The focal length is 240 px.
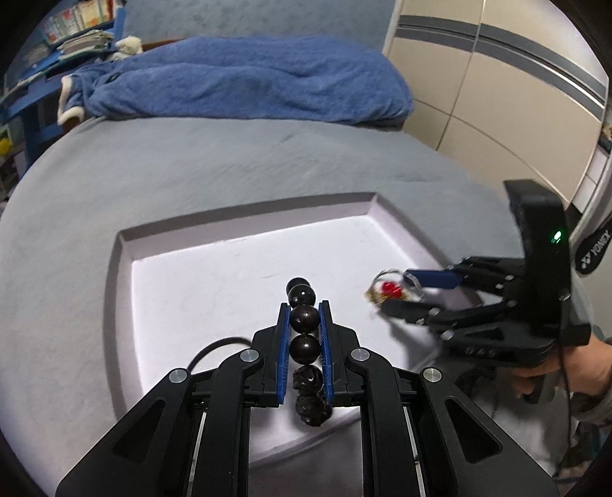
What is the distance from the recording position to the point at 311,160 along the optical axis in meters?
0.420

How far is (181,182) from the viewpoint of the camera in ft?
0.950

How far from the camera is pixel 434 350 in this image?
173 millimetres

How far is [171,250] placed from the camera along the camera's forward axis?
0.193 m

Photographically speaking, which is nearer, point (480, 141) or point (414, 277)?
point (414, 277)

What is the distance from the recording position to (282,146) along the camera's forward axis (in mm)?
448

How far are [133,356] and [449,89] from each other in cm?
176.6

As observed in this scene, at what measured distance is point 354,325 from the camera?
0.181 m

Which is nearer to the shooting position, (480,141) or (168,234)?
(168,234)

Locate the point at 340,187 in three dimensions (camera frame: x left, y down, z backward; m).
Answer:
(-0.053, -0.102, -0.357)

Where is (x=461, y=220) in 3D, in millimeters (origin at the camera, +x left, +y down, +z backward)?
(-298, -63, -381)

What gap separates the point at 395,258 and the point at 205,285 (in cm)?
19.6

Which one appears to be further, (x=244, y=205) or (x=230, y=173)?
(x=230, y=173)

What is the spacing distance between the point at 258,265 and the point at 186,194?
0.156 m

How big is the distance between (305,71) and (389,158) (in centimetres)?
54.2

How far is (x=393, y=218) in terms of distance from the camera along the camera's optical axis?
0.890 ft

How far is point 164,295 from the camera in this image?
0.538 ft

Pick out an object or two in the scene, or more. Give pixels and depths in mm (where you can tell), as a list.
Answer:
- blue blanket (245, 80): 610 mm
- dark bead bracelet (304, 320)
- wardrobe (496, 76)
- shallow white tray (214, 289): 180 mm
